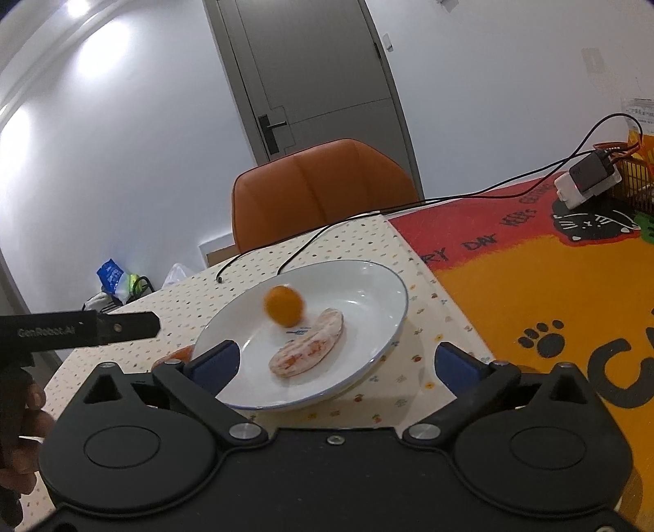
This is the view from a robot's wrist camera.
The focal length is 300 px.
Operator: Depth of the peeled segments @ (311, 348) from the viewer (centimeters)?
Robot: 24.8 centimeters
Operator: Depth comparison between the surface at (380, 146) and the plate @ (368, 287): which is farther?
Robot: The surface at (380, 146)
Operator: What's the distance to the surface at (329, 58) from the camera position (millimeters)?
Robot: 1435 millimeters
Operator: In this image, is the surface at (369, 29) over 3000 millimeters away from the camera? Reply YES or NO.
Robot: NO
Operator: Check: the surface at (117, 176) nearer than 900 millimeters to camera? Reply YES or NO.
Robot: NO
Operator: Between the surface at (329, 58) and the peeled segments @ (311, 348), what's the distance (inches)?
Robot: 68.5 inches
